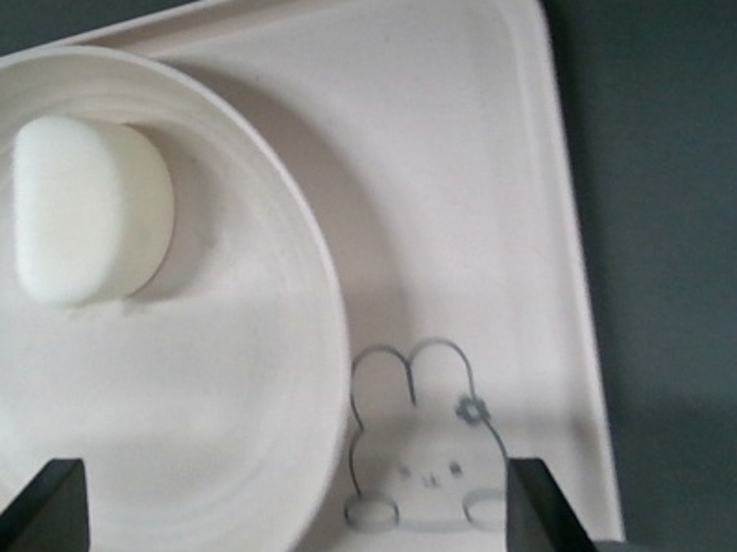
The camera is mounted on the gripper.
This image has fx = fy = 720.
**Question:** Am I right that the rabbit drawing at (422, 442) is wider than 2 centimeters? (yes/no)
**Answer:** Yes.

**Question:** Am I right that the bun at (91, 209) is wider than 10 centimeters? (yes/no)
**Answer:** No.

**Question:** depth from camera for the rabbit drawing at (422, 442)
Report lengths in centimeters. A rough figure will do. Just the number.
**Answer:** 23

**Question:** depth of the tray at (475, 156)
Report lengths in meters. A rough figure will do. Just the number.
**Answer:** 0.22

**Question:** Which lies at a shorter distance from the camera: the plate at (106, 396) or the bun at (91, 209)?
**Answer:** bun

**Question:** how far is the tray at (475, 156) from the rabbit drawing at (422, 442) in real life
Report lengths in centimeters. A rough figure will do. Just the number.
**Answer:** 9

